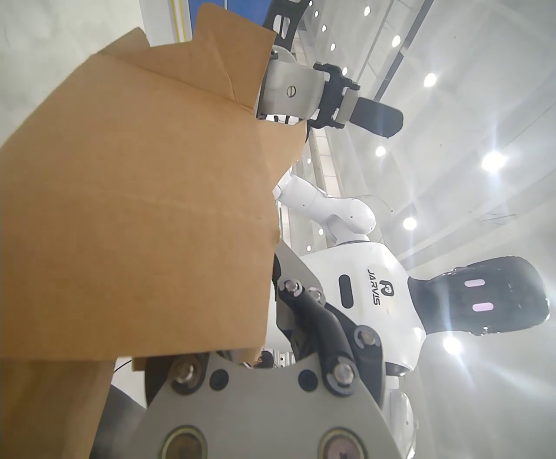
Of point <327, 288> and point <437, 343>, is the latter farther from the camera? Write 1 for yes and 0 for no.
1
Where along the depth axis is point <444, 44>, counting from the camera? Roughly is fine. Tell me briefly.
The distance between the lens and point <444, 44> is 316 cm.
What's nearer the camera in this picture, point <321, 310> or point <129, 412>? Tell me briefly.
Of the two, point <321, 310> and point <129, 412>, the one nearest the camera is point <321, 310>.
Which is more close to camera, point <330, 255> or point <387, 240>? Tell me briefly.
Looking at point <330, 255> and point <387, 240>, what sits nearer the lens is point <330, 255>.
